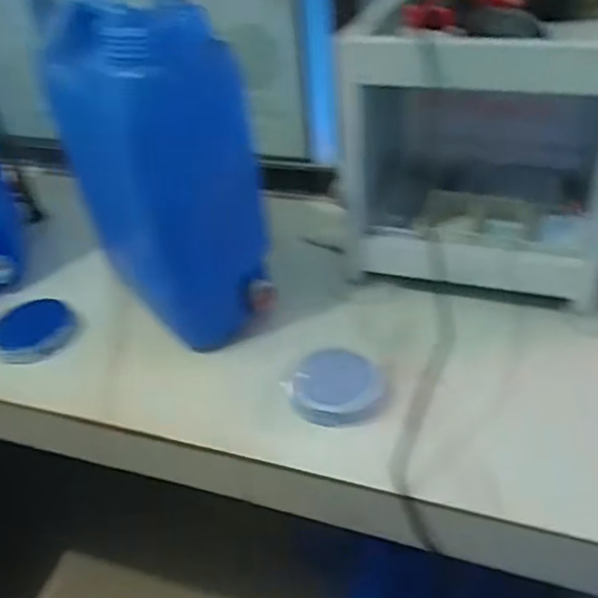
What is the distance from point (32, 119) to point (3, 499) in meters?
0.794

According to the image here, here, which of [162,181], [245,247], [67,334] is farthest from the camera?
[67,334]

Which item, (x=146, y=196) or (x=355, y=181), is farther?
(x=355, y=181)

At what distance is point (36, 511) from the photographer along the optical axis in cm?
137.0

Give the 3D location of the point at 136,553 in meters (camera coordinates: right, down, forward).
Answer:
(-0.385, 0.605, 1.447)

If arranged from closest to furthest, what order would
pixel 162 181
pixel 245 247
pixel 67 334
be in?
pixel 162 181, pixel 245 247, pixel 67 334

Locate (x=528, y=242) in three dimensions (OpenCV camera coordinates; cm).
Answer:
(32.5, -8.0, 85.8)

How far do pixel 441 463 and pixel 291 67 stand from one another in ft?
2.322

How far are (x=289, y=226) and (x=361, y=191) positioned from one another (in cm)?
25.5

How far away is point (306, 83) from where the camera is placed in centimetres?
106.0

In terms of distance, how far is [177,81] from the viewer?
26.34 inches

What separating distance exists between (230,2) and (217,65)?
0.398 metres

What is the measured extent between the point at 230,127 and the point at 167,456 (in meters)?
0.439

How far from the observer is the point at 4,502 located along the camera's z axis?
4.313 ft

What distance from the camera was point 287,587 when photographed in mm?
1427

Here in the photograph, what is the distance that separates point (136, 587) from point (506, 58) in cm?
135.1

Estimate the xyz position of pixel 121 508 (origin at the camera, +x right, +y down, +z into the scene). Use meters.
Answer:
(-0.422, 0.498, 1.455)

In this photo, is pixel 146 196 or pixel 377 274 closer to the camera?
pixel 146 196

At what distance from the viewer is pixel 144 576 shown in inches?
56.68

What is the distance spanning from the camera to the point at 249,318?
88.4 centimetres

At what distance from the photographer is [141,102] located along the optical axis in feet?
2.191

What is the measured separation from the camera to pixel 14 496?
4.372 ft

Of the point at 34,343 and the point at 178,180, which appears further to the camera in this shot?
the point at 34,343
